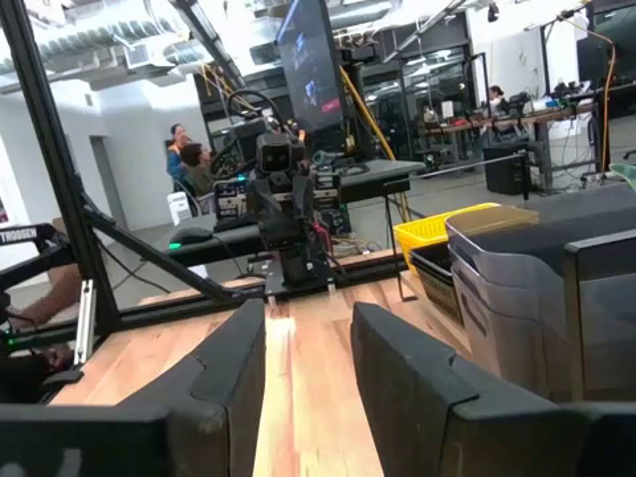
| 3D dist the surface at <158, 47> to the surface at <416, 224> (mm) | 5043 |
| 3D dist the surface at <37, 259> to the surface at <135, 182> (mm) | 4535 |
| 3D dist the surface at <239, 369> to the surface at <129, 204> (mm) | 5448 |
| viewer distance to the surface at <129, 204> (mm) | 4994 |
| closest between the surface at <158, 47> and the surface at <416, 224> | surface at <416, 224> |
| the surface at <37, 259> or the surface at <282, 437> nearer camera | surface at <282, 437> |
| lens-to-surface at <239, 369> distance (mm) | 68 |
